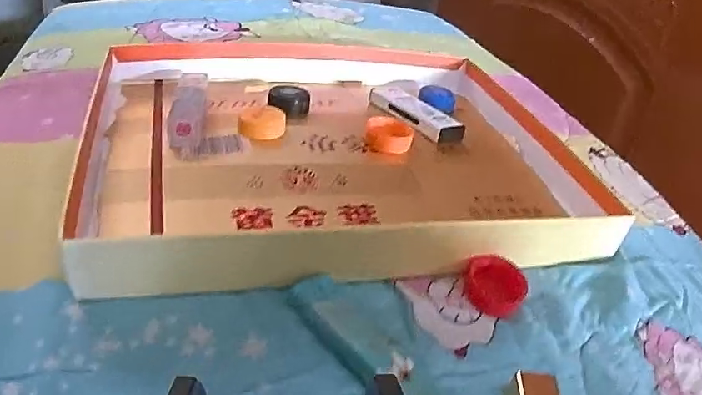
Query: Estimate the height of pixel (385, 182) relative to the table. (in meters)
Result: 0.000 m.
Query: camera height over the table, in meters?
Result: 0.159 m.
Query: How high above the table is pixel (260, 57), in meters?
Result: 0.017 m.
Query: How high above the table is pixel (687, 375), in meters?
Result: 0.000 m.
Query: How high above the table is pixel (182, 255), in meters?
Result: 0.022 m.
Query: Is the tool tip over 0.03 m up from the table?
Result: Yes.
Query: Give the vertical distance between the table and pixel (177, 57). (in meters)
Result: 0.018 m.
